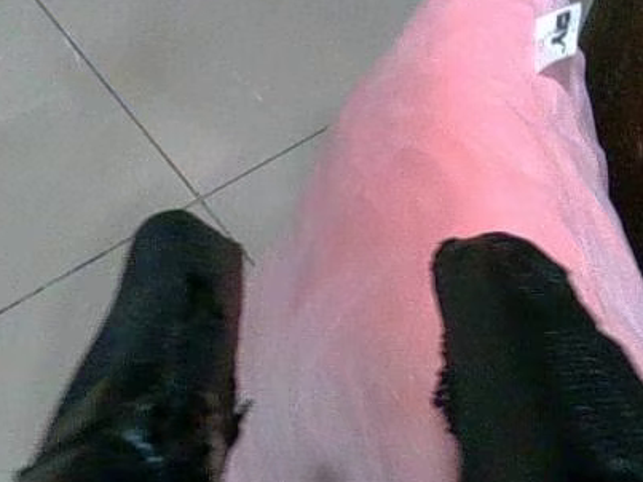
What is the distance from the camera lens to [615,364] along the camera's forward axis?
69 mm

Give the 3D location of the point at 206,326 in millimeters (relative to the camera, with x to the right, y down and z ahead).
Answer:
(-13, 9, 73)

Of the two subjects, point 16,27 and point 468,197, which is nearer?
point 468,197

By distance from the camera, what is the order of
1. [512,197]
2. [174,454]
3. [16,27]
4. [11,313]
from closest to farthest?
[174,454], [512,197], [11,313], [16,27]

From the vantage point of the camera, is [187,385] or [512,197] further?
[512,197]

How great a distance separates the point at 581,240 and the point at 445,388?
0.116 meters

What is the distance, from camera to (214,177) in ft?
2.131

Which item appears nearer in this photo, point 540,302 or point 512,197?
point 540,302

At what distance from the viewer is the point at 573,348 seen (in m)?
0.070

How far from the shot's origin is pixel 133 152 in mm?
671

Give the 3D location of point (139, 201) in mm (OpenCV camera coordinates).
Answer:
(-181, -39, 636)

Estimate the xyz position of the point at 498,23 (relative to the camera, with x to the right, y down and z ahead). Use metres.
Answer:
(0.071, -0.087, 0.256)

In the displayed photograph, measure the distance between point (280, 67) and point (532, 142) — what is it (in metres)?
0.555

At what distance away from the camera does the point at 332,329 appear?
20.1cm

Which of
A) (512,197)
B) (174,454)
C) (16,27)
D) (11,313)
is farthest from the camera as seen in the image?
(16,27)

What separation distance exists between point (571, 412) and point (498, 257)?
0.025m

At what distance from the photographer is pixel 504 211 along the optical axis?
189 millimetres

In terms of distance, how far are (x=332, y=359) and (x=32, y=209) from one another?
1.749 ft

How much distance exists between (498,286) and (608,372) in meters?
0.017

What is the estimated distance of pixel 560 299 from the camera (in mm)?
77

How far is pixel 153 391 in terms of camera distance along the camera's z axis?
0.214ft

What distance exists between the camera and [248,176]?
25.56 inches

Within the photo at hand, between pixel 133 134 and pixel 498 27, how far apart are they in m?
0.510
